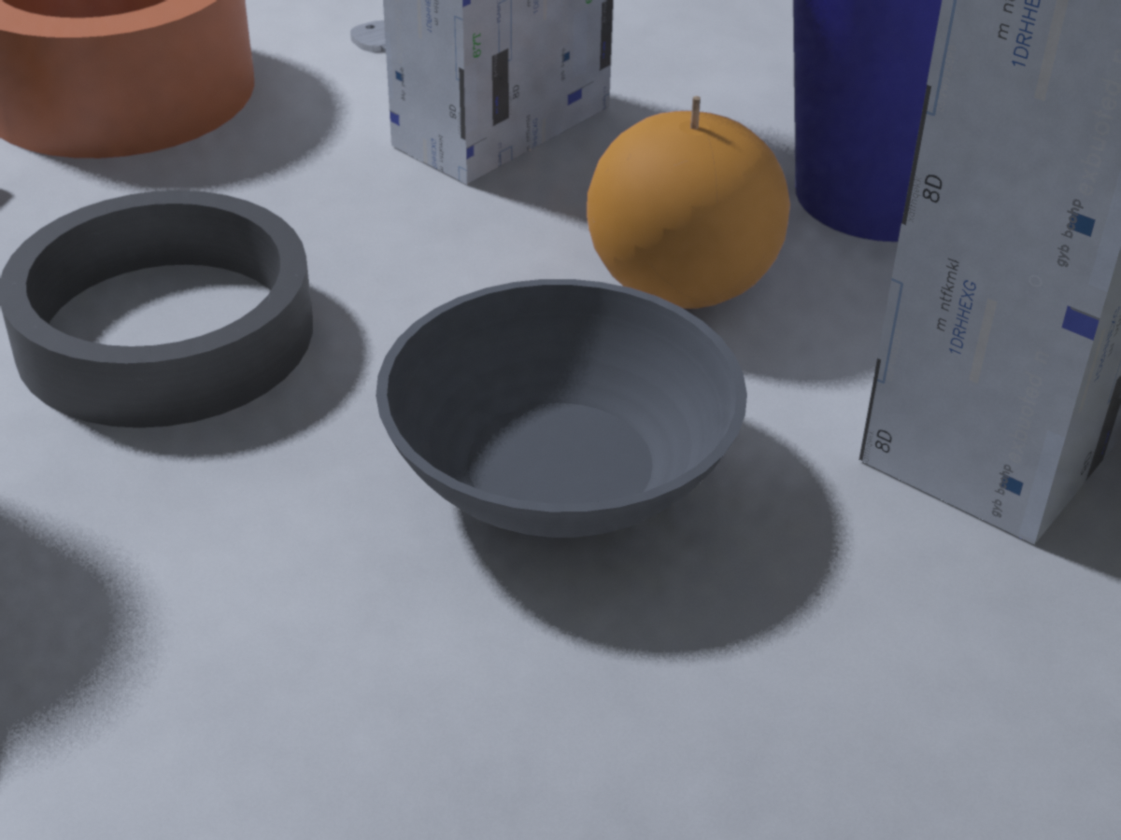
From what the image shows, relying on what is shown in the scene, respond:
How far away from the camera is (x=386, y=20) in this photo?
56.0cm

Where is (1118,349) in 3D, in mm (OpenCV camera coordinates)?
(146, -18, 418)

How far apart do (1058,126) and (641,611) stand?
0.516ft

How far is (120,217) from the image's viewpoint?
0.516 metres

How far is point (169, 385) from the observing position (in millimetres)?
460

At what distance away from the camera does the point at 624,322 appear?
0.472 meters

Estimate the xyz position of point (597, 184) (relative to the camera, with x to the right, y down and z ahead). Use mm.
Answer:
(11, -73, 497)

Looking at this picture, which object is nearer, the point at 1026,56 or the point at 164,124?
the point at 1026,56

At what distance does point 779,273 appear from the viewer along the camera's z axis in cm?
53.5

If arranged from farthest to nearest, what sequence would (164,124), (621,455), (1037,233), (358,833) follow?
(164,124), (621,455), (1037,233), (358,833)

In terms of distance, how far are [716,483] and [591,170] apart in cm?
17.2

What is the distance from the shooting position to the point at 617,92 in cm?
62.8

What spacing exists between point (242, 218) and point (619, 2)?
0.247 meters

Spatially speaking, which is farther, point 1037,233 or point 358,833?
point 1037,233

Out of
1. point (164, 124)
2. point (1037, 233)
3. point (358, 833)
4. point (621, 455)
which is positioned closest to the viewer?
point (358, 833)

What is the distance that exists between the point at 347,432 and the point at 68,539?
0.276 ft

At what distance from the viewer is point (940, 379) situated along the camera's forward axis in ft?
1.403

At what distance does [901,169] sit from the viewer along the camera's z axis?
52.8 cm

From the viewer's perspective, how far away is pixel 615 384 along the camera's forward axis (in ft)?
1.552

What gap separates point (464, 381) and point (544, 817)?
0.477 feet

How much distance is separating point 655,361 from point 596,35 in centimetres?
17.6

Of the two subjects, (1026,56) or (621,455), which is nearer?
(1026,56)

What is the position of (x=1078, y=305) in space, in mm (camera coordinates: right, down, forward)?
(126, -28, 389)
